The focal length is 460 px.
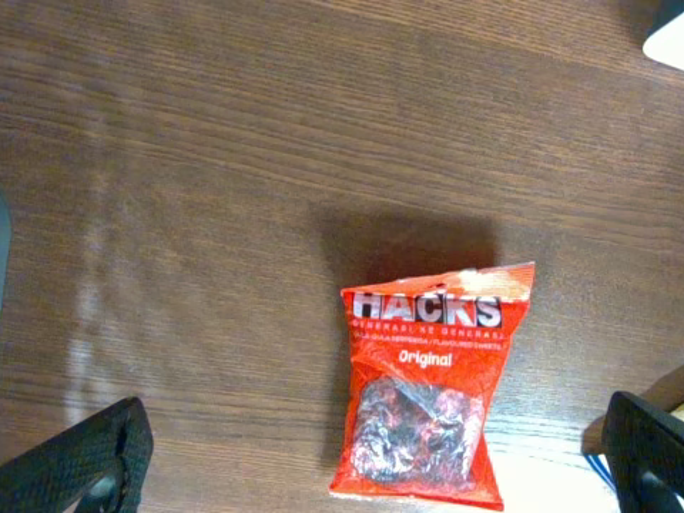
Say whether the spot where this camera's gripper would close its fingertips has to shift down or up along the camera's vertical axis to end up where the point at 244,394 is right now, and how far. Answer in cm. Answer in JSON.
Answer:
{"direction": "down", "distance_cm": 5.6}

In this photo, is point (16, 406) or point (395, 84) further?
point (16, 406)

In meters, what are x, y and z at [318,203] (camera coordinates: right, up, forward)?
(-0.014, 0.033, 0.290)

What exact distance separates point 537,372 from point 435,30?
0.232 meters

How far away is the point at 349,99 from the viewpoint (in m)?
0.281

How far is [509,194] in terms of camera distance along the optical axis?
289 mm

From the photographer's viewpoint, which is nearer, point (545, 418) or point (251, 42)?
point (251, 42)

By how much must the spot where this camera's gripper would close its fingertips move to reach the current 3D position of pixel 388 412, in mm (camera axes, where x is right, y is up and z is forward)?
(21, -60, 183)

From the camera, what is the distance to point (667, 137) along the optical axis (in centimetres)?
28.3

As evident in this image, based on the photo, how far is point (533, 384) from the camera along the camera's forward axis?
307 mm

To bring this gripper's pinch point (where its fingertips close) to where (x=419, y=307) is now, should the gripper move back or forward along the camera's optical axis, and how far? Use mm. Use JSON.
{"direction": "forward", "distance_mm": 175}

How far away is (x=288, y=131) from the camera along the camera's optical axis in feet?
0.930

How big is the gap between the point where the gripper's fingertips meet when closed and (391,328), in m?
0.177

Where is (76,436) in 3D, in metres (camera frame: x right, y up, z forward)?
(-0.043, -0.029, 0.078)

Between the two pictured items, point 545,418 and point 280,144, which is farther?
point 545,418

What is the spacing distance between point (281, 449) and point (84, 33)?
28.1cm

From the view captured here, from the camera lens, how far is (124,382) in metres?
0.306

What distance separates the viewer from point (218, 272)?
0.971ft

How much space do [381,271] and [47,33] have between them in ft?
0.776

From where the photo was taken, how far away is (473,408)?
26.9cm

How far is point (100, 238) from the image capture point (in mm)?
293

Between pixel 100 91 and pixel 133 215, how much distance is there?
0.241ft

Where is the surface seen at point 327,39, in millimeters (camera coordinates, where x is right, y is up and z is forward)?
(-8, 129, 276)

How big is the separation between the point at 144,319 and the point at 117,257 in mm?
42
